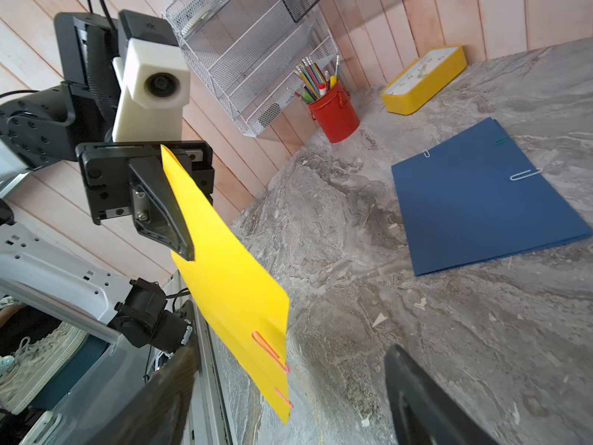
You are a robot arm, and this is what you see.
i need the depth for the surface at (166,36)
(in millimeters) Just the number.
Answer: 159
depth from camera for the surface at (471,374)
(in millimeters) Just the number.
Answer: 219
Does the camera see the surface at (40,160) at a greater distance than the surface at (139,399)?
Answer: Yes
